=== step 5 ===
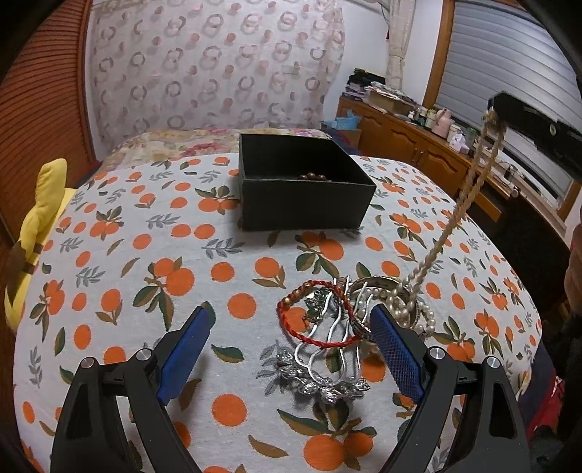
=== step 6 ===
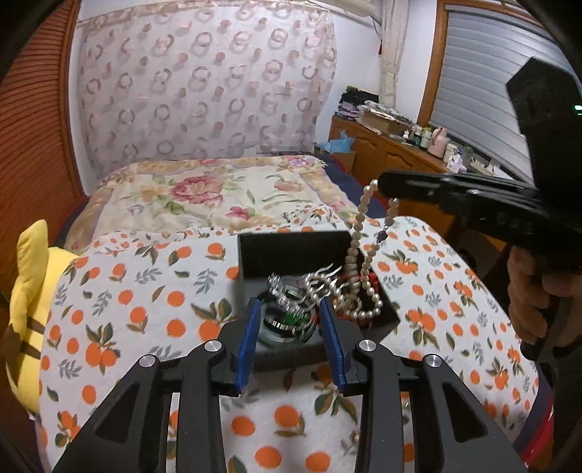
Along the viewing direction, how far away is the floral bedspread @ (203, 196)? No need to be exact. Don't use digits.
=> Thirty-six inches
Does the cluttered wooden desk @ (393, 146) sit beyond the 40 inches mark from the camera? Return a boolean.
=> True
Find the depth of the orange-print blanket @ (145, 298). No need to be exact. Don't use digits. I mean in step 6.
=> Eight inches
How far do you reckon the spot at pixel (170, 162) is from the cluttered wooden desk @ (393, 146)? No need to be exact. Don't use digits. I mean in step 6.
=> Sixty-one inches
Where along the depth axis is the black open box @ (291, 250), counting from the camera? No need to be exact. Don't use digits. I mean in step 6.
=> Ten inches
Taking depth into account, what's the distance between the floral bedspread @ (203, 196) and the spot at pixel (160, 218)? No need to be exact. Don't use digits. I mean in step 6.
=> Nine inches
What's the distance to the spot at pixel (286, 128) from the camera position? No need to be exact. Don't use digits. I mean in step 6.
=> Seventy-five inches
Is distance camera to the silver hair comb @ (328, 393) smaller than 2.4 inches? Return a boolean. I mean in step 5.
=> False
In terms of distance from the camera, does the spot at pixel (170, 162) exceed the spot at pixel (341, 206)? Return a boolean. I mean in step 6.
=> True
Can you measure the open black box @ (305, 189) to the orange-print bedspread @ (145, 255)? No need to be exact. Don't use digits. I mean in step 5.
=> Six inches
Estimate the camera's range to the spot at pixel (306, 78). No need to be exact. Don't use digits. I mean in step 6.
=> Sixty-three inches
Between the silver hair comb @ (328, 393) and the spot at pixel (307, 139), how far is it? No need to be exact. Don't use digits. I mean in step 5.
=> Eleven inches
